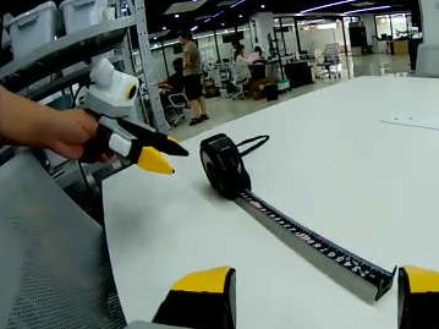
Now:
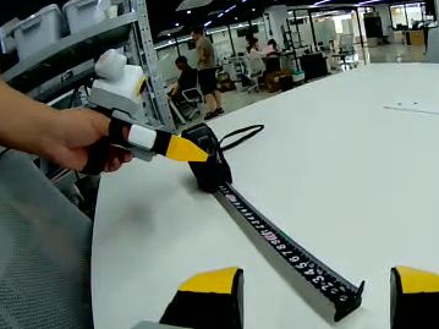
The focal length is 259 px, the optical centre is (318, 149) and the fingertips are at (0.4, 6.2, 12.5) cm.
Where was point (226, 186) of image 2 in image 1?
[247, 193]
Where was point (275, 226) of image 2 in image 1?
[306, 228]
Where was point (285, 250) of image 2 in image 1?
[320, 247]
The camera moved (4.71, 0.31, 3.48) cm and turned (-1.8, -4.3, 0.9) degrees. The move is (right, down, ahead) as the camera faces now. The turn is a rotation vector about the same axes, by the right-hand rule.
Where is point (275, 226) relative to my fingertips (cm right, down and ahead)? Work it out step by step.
Same point in image 1: (306, 228)
Lens distortion: small
Corrected for the turn = (306, 228) rotated by (1.8, 4.3, -0.9) degrees = (327, 219)
Shift in x = 327 - 275 = 52 px
Pixels from centre = 327 - 318 = 9 px
Depth = (focal length * move right - pixels from centre * move ahead) / shift = (259 * 4.71 - 9 * 3.48) / 52 = (1219.89 - 31.32) / 52 = 1188.57 / 52 = 22.9 cm
Right of the camera: about -3.9 cm
Down from the camera: about 7.1 cm
Offset = (right, down, depth) - fingertips = (-3.9, 7.1, 22.9) - (0.4, 6.2, 12.5) = (-4.3, 0.9, 10.4) cm
Between the fingers? no
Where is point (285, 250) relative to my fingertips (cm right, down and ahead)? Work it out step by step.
Same point in image 1: (320, 247)
Lens distortion: small
Corrected for the turn = (320, 247) rotated by (1.8, 4.3, -0.9) degrees = (341, 238)
Shift in x = 341 - 285 = 56 px
Pixels from centre = 341 - 318 = 23 px
Depth = (focal length * move right - pixels from centre * move ahead) / shift = (259 * 4.71 - 23 * 3.48) / 56 = (1219.89 - 80.04) / 56 = 1139.85 / 56 = 20.4 cm
Right of the camera: about -2.7 cm
Down from the camera: about 8.4 cm
Offset = (right, down, depth) - fingertips = (-2.7, 8.4, 20.4) - (0.4, 6.2, 12.5) = (-3.1, 2.2, 7.9) cm
Between the fingers? no
